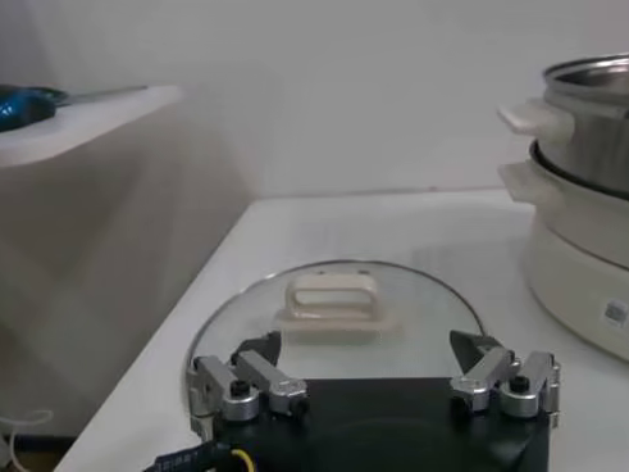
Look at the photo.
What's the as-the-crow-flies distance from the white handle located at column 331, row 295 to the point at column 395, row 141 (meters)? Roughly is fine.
0.38 meters
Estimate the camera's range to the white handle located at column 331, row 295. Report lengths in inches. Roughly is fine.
16 inches
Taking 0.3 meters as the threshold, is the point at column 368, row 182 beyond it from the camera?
yes
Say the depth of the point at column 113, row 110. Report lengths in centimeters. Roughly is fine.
48 centimeters
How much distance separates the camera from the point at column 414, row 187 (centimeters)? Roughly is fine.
72 centimeters
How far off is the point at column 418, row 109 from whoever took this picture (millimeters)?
665 millimeters
